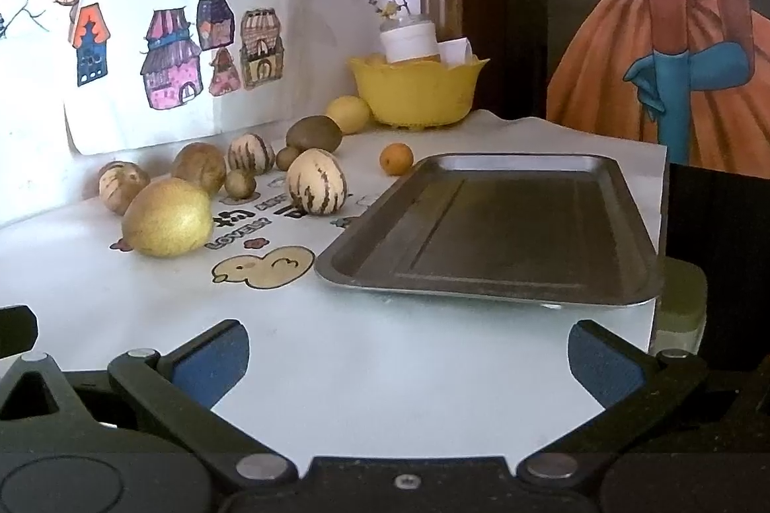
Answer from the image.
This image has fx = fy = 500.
What is the length of the yellow bowl at its widest or tallest, whichever is longer? Report lengths in m. No need to be exact.
0.17 meters.
Give the depth of the tray relative to the camera. Report lengths in m. No need to be exact.
0.38 meters.
Quick one: the yellow bowl or the printed white cloth at x=349, y=372, which is farther out from the camera?
The yellow bowl sits farther back.
